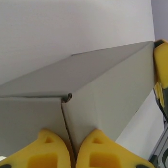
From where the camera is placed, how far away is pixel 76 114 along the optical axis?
0.079 metres

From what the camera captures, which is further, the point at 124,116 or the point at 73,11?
the point at 73,11

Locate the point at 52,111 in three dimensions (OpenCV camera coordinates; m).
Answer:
(-0.013, 0.011, 0.079)

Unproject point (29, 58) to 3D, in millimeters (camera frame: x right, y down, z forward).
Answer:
(-56, -26, 186)

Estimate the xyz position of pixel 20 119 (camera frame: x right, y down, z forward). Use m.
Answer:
(-0.032, 0.018, 0.094)

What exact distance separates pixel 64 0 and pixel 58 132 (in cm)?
19.9

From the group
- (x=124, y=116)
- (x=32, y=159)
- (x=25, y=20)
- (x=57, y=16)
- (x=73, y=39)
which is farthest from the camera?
(x=73, y=39)

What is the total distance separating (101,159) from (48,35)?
0.166 meters

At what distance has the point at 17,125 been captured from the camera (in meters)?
0.097

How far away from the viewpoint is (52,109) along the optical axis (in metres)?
0.078

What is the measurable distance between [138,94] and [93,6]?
0.653ft

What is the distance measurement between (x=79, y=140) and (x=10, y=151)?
5.7 cm

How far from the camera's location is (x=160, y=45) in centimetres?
17.3

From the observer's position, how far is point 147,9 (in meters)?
0.559

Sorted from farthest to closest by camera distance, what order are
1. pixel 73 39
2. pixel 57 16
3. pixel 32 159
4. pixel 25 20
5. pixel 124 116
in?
pixel 73 39 > pixel 57 16 > pixel 25 20 > pixel 124 116 > pixel 32 159

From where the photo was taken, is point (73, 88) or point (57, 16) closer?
point (73, 88)

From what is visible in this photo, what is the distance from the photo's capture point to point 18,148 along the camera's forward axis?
0.107 meters

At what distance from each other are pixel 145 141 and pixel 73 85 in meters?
0.456

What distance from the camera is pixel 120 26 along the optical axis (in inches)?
15.11

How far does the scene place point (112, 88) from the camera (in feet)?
0.354

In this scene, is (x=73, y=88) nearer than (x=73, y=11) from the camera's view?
Yes

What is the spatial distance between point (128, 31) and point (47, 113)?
38.3cm

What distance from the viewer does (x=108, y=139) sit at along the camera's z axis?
0.082m
